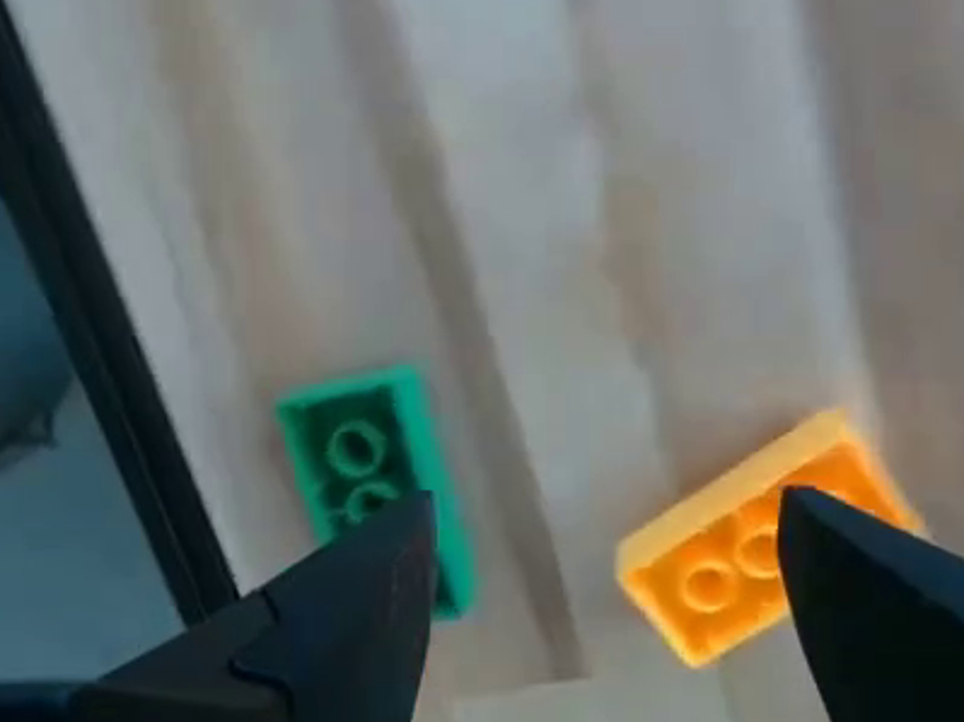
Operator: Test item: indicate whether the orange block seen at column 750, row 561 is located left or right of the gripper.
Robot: right
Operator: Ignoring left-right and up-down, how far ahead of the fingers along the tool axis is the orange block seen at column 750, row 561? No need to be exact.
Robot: 67 millimetres
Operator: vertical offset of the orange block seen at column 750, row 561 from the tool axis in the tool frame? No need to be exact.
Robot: down 51 millimetres
